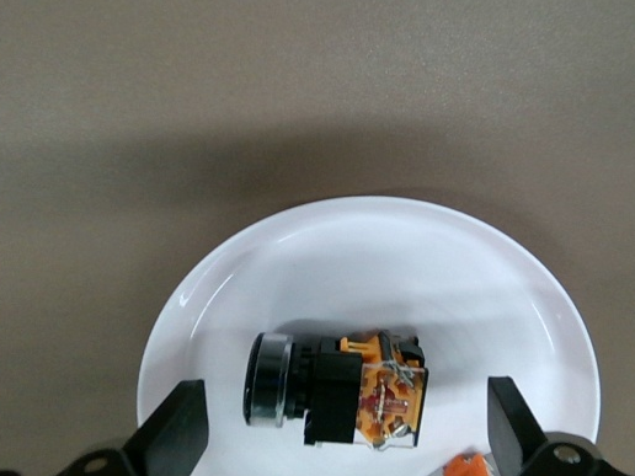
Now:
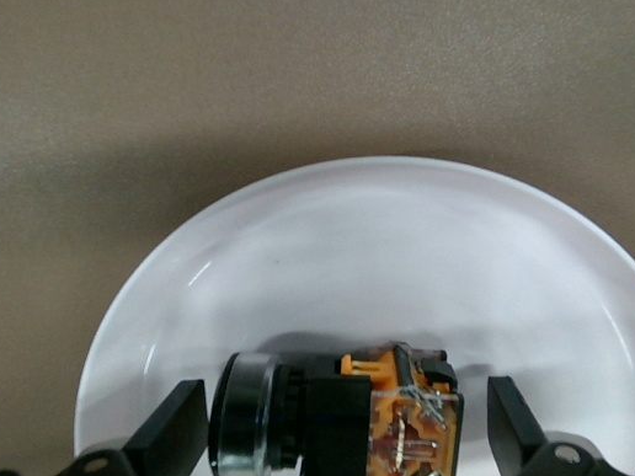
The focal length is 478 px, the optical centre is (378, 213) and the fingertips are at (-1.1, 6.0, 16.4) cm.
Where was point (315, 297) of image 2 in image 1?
[322, 292]
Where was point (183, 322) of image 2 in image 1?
[221, 308]
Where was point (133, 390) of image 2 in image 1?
[180, 357]
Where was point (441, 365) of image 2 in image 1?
[413, 348]
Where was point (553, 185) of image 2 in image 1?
[503, 218]
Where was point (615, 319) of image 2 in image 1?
[544, 320]
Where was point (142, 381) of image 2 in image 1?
[186, 351]
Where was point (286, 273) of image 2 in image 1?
[299, 275]
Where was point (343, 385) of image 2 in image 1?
[342, 359]
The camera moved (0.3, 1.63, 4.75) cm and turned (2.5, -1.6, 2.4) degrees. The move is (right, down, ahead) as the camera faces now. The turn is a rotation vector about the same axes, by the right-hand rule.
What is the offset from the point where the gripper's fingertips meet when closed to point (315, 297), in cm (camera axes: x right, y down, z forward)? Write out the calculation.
Same point in image 1: (322, 292)
Lens distortion: small
Without the rotation = (322, 292) rotated by (-2.5, 1.6, -2.4) degrees = (339, 315)
Disparity in x = 339 − 315 = 24 px
Pixels from centre = 339 − 378 = -39 px
Depth = (focal length × move right − pixels from centre × move ahead) / disparity = (478 × 0.3 − (-39) × 4.75) / 24 = (143.4 − (-185.25)) / 24 = 328.65 / 24 = 13.7 cm
Right of the camera = (x − centre x) × depth / focal length = (315 − 378) × 13.7 / 478 = -1.8 cm
Down from the camera = (y − centre y) × depth / focal length = (297 − 213) × 13.7 / 478 = 2.4 cm
Offset = (right, down, depth) − fingertips = (-1.8, 2.4, 13.7) − (-1.1, 6.0, 16.4) = (-0.7, -3.6, -2.7) cm
Is that point where the fingertips would close? no
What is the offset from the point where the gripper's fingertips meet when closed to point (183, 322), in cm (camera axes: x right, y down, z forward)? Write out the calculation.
Same point in image 1: (221, 308)
Lens distortion: small
Without the rotation = (221, 308) rotated by (-2.5, 1.6, -2.4) degrees = (239, 335)
Disparity in x = 239 − 183 = 56 px
Pixels from centre = 239 − 378 = -139 px
Depth = (focal length × move right − pixels from centre × move ahead) / disparity = (478 × 0.3 − (-139) × 4.75) / 56 = (143.4 − (-660.25)) / 56 = 803.65 / 56 = 14.4 cm
Right of the camera = (x − centre x) × depth / focal length = (183 − 378) × 14.4 / 478 = -5.9 cm
Down from the camera = (y − centre y) × depth / focal length = (322 − 213) × 14.4 / 478 = 3.3 cm
Offset = (right, down, depth) − fingertips = (-5.9, 3.3, 14.4) − (-1.1, 6.0, 16.4) = (-4.8, -2.7, -2.0) cm
Is that point where the fingertips would close? no
